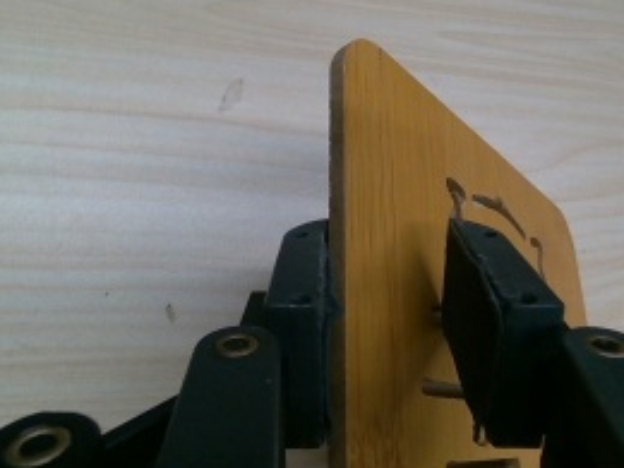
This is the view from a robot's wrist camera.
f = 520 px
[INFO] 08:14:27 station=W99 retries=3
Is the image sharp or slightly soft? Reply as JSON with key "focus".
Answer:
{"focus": "slightly soft"}
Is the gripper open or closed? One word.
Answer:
Closed
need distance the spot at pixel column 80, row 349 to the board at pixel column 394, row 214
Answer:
10 centimeters
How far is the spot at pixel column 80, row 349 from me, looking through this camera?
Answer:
15 centimeters
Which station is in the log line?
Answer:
Station W99
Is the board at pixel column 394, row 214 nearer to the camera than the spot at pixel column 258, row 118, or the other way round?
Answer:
the board at pixel column 394, row 214
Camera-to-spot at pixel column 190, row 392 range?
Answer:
6 centimeters
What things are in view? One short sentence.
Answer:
A black gripper, a wooden piece with cut-out shapes, and a pale wood-grain surface are in view.
